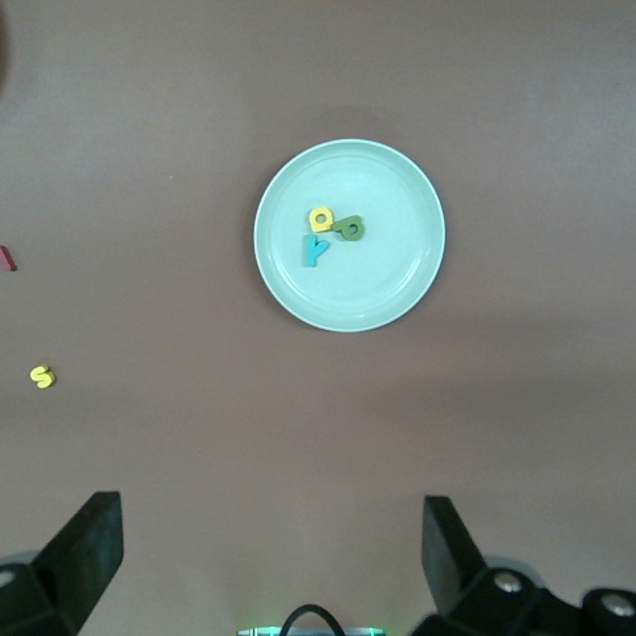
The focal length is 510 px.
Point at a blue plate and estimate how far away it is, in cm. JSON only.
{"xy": [367, 281], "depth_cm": 56.5}
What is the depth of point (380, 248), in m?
0.556
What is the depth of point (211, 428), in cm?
60.6
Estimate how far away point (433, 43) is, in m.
0.515
